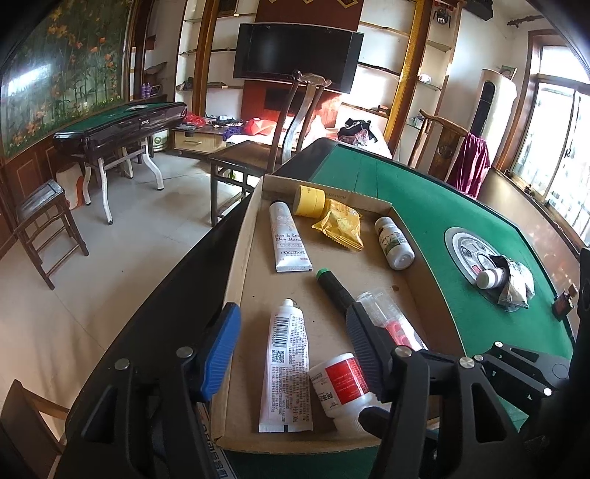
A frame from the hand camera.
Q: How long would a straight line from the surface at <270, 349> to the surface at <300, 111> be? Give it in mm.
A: 1094 millimeters
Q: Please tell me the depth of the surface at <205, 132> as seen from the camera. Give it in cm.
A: 199.3 centimeters
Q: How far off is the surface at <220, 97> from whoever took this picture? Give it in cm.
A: 211.7 centimeters
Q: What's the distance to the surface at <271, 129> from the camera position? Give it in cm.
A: 195.2 centimeters
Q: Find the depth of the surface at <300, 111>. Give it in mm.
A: 957 millimeters
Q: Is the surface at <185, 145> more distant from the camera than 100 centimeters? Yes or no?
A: yes
